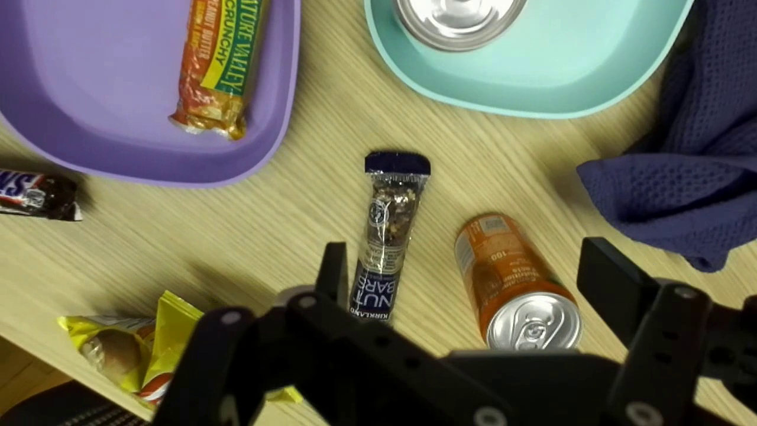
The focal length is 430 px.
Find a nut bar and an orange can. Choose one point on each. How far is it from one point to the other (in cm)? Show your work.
Nut bar: at (384, 237), depth: about 30.7 cm
Orange can: at (514, 278), depth: about 24.3 cm
Difference across the image: about 7.5 cm
Depth difference = 30.7 - 24.3 = 6.4 cm
Total distance = sqrt(difference across the image^2 + depth difference^2) = sqrt(7.5^2 + 6.4^2) = 9.9 cm
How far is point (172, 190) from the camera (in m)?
0.313
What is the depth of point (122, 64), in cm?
27.6
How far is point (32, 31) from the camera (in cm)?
26.7
